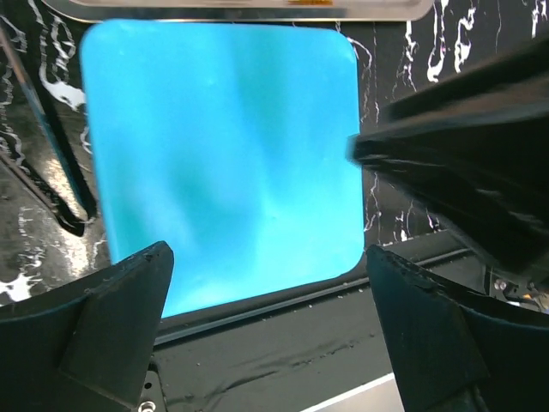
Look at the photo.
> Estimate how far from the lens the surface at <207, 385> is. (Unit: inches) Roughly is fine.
12 in
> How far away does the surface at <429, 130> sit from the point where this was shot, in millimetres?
109 mm
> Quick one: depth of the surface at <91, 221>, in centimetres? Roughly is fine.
26 cm
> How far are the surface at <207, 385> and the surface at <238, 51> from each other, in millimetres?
291 mm
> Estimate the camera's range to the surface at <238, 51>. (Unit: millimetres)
215 mm
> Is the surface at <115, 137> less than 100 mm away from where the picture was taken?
No
